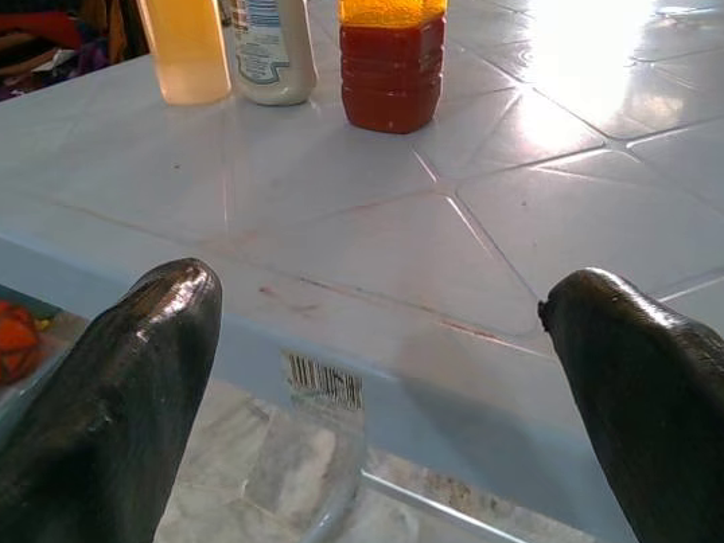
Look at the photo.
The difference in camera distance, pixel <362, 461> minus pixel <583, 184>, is 61.9 centimeters.
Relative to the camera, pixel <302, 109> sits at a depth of 37.6 centimeters.
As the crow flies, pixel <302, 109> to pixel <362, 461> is 65.8 centimeters.
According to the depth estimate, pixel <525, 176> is 27.4 centimeters from the camera.
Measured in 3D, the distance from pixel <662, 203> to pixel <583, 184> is 3.5 centimeters.
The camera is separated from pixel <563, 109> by 35.0 centimeters.
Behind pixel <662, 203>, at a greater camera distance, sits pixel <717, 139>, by 5.4 centimeters.
